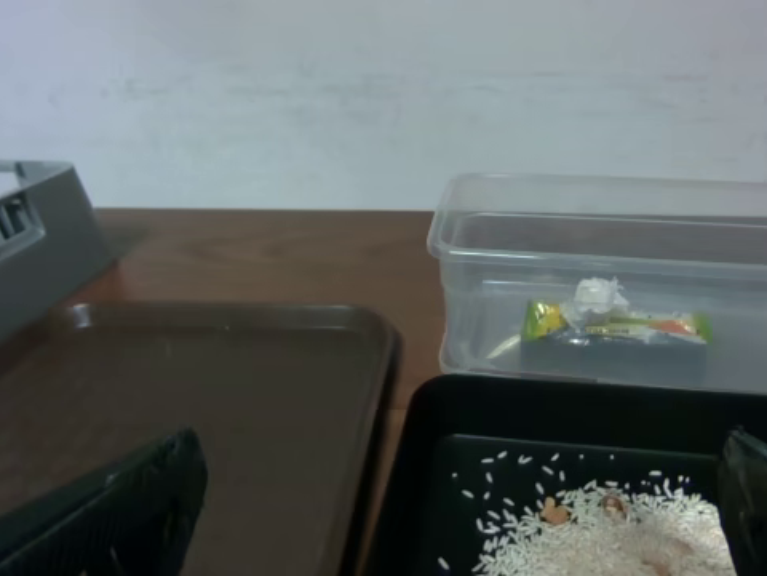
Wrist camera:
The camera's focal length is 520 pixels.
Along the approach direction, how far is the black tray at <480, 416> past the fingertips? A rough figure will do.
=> About 18 centimetres
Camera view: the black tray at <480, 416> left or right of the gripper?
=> Right
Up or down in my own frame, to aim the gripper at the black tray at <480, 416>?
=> Down
